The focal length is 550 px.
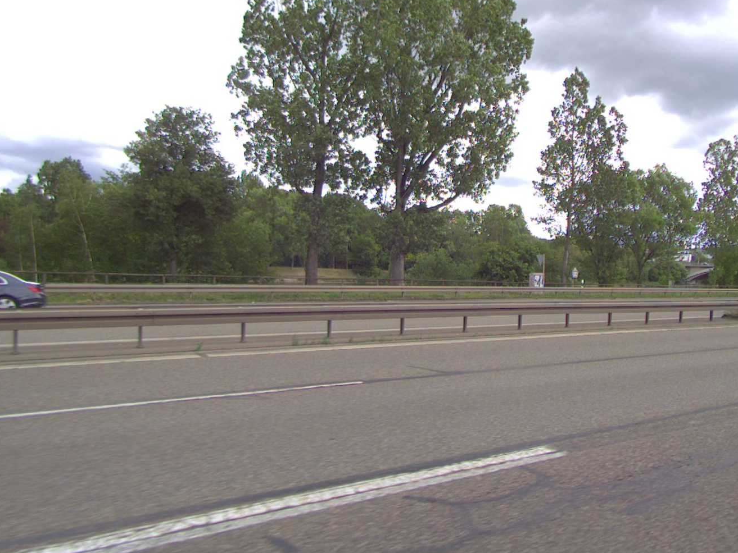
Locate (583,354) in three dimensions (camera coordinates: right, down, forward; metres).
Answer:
(4.07, 1.42, 10.32)

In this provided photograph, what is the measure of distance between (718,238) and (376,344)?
67048mm

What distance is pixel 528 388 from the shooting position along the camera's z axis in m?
7.13

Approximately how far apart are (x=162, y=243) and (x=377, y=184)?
1507 cm

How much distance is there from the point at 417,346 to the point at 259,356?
127 inches

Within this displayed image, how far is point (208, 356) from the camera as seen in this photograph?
30.9 ft

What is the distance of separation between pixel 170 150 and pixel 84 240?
8149 mm

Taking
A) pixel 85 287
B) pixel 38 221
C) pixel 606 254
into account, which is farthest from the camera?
pixel 606 254

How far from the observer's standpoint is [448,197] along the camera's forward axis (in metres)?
40.7

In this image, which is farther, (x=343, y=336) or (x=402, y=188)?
(x=402, y=188)

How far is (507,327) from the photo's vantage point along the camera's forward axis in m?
14.6

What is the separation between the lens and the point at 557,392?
683cm

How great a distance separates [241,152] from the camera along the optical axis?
120ft

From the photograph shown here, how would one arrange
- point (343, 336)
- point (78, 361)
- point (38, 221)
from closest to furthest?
point (78, 361)
point (343, 336)
point (38, 221)

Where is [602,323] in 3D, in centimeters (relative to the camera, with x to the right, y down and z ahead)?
(706, 138, 1641)

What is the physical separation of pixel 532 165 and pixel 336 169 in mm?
23647

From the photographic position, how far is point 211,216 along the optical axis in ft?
107

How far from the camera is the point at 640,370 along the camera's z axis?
861 cm

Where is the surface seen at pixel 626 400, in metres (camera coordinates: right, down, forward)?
(3.11, 1.43, 6.51)

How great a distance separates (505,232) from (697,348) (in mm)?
42923

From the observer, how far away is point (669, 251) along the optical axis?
62.2m

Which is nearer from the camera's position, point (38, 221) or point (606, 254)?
point (38, 221)

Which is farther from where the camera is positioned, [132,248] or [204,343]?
[132,248]
